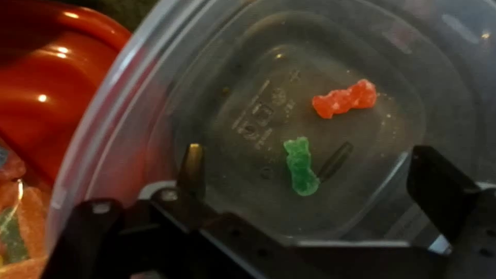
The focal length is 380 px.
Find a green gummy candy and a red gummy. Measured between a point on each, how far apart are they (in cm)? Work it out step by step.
Green gummy candy: pixel (298, 159), depth ≈ 19.1 cm
Red gummy: pixel (356, 97), depth ≈ 18.2 cm
Difference across the image ≈ 4.0 cm
Depth difference = 19.1 − 18.2 = 0.9 cm
Distance = √(difference across the image² + depth difference²) = √(4.0² + 0.9²) = 4.1 cm
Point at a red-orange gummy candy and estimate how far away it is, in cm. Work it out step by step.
Location: (30, 208)
Edge pixels: (31, 187), (31, 257)
Size in the image = 257 − 187 = 70 px
Actual size ≈ 3.1 cm
Depth = focal length × actual size ÷ size in the image = 380 × 3.1 ÷ 70 = 16.8 cm
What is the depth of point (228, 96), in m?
0.184
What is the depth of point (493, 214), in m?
0.102
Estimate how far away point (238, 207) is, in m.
0.197
